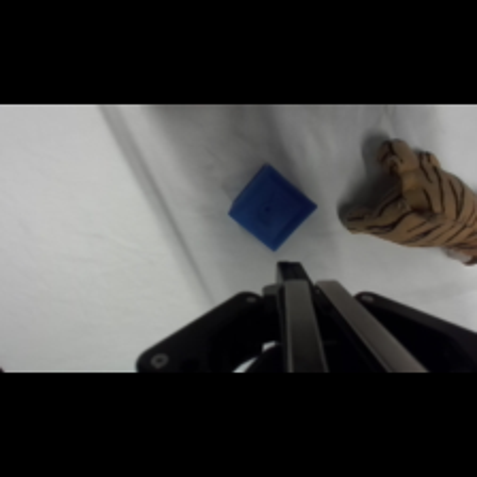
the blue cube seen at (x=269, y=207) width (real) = 0.05 meters
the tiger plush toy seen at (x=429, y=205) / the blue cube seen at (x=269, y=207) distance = 0.12 meters
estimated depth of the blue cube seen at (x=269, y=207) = 0.22 meters
